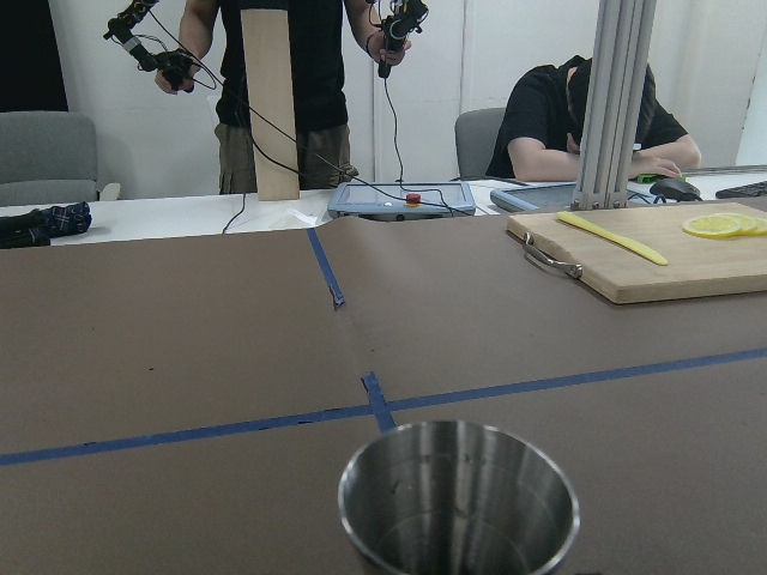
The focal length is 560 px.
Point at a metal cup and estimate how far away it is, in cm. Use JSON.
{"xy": [444, 497], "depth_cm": 16.4}
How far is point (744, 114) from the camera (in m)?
2.26
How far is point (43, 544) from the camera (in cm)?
24.7
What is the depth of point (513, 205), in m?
1.12
